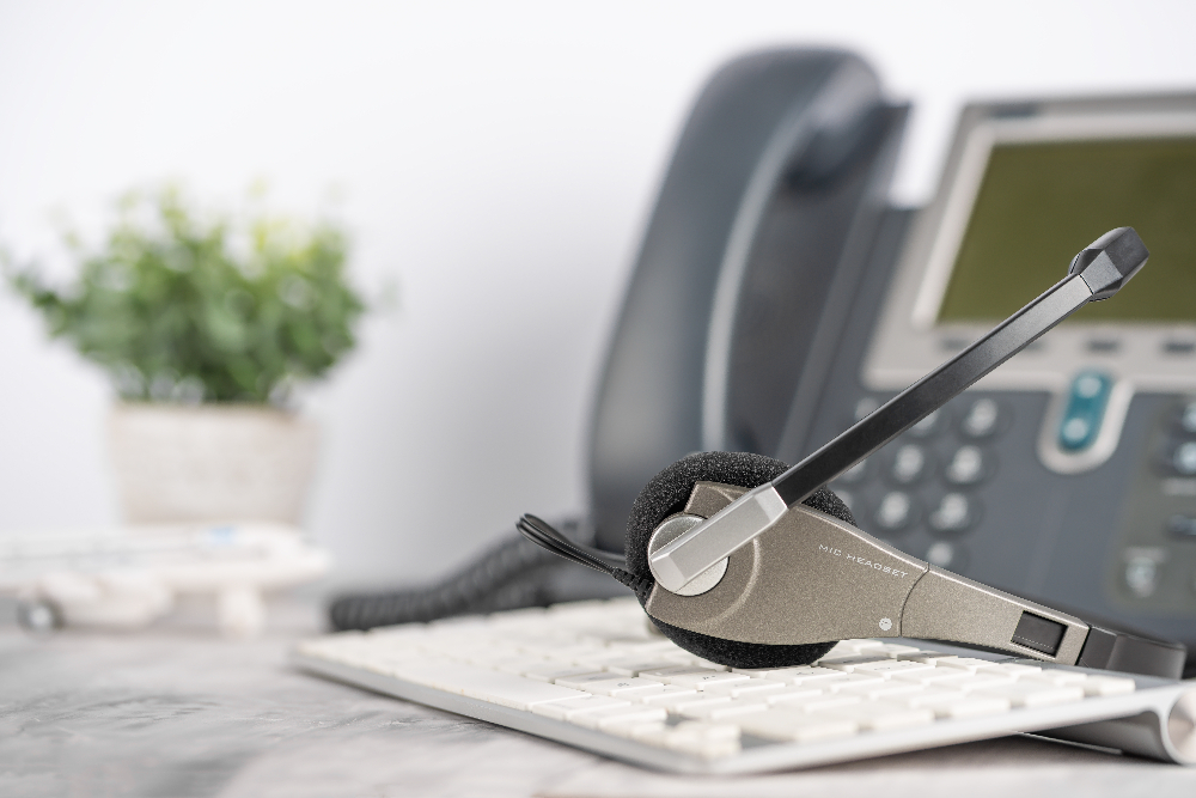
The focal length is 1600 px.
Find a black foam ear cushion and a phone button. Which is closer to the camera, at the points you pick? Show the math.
Black foam ear cushion: at (673, 500), depth ≈ 39.8 cm
Phone button: at (1084, 410), depth ≈ 50.4 cm
Comparison: 39.8 < 50.4
Answer: black foam ear cushion
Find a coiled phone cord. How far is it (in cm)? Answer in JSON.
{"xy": [461, 590], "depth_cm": 57.9}
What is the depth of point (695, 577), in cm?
38.5
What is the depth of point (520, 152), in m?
0.76
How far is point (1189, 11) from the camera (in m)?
0.68
